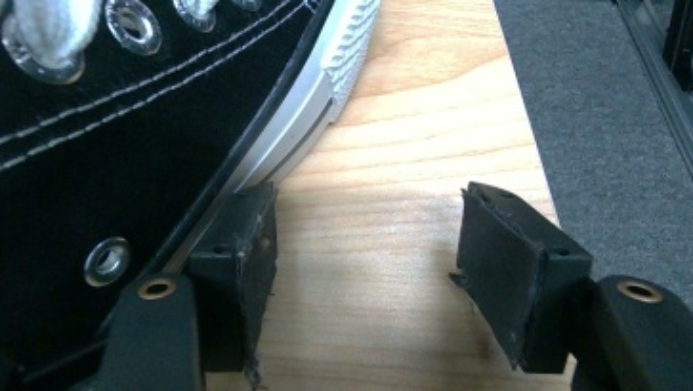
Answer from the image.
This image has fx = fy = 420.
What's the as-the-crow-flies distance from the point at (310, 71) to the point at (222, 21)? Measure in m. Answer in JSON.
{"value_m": 0.027}

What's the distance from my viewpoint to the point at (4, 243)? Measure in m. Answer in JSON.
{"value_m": 0.049}

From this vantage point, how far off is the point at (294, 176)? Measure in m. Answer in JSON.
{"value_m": 0.122}

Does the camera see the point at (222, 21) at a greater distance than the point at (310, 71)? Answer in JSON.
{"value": false}

